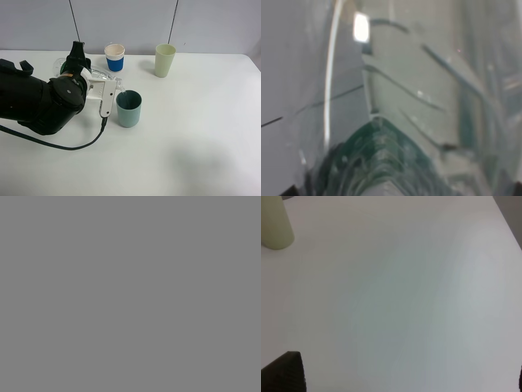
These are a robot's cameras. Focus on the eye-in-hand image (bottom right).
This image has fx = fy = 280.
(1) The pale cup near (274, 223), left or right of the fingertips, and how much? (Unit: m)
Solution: 0.212 metres left or so.
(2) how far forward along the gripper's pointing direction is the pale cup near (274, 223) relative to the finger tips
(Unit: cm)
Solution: 39.1 centimetres forward.
